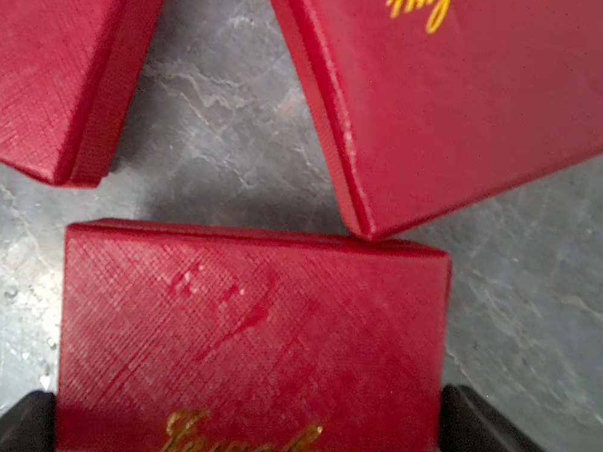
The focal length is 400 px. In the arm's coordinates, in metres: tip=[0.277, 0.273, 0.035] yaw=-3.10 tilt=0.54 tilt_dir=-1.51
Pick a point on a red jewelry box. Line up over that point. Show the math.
Red jewelry box: at (254, 350)
Where the gripper would land: (251, 407)
Offset right in the image ≈ 0.001 m
Offset up in the image ≈ 0.015 m
Image right, in the arm's axes = (cos(yaw), sin(yaw)) = (cos(-3.10), sin(-3.10)) = (-0.999, -0.042)
Image up, in the arm's axes = (-sin(yaw), cos(yaw)) = (0.042, -0.999)
Move = offset right × image right + offset up × image up = 0.001 × (-0.999, -0.042) + 0.015 × (0.042, -0.999) = (0.000, -0.015) m
Target = tip + move = (0.277, 0.273) + (0.000, -0.015) = (0.277, 0.258) m
Length of the move = √(0.000² + (-0.015)²) = 0.015 m
Already lined up (within 0.02 m)? 0.015 < 0.02, so yes
